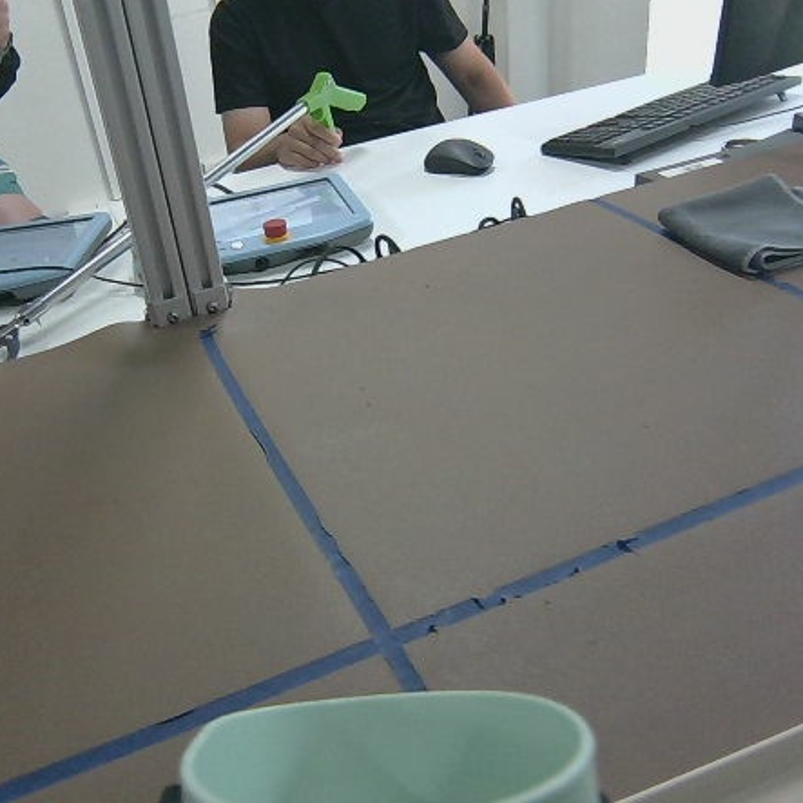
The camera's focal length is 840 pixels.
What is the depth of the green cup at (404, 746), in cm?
16.8
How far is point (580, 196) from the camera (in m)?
1.111
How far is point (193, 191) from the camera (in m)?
0.642
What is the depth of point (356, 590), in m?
0.411
